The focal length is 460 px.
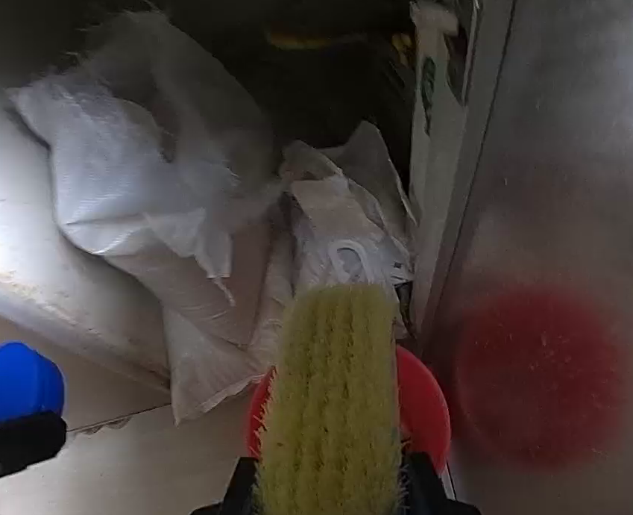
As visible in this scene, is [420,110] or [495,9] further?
[420,110]

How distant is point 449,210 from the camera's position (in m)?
0.268

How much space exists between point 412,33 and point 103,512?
0.856m

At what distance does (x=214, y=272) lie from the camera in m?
0.389

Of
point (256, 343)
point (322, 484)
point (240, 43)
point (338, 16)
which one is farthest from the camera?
point (256, 343)

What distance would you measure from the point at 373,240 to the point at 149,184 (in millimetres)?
237

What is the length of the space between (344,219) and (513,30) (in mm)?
332

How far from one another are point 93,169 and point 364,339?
0.302 meters

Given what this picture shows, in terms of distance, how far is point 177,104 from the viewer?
357mm

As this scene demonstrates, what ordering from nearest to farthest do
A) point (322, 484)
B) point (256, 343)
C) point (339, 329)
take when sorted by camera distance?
1. point (322, 484)
2. point (339, 329)
3. point (256, 343)

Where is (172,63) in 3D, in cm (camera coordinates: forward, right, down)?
(34.4, -11.8, -16.6)

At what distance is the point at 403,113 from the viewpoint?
0.492m

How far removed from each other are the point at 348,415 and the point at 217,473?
0.674 meters

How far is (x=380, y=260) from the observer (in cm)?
50.2

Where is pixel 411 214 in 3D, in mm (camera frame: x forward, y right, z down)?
(413, 86, -41)

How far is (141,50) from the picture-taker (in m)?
0.328

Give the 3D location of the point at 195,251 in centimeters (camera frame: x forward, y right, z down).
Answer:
(38.5, -10.4, -0.8)

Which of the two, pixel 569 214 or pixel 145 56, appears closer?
pixel 569 214

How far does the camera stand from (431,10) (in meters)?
0.193

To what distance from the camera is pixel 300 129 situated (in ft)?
1.740

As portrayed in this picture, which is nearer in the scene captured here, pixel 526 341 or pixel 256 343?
pixel 526 341

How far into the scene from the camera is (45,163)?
40.4 centimetres

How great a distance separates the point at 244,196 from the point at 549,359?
30.2 cm
